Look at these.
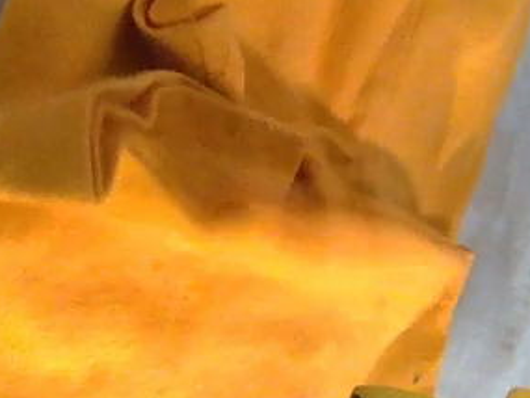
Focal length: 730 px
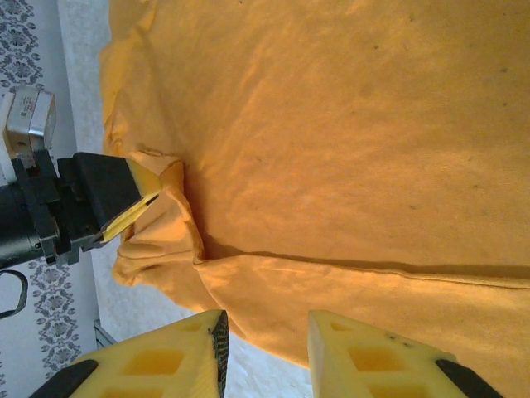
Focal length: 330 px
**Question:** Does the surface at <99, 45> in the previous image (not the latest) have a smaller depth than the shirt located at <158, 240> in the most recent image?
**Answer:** yes

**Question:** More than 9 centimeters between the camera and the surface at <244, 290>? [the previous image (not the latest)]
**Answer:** yes

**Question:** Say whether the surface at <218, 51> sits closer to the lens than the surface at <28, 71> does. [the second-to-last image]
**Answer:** no

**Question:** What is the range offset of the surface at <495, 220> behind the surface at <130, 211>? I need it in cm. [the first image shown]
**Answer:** 22.4 centimeters

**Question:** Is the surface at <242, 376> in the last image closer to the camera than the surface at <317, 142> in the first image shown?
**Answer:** no

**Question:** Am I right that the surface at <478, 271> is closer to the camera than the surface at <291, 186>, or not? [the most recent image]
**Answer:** yes

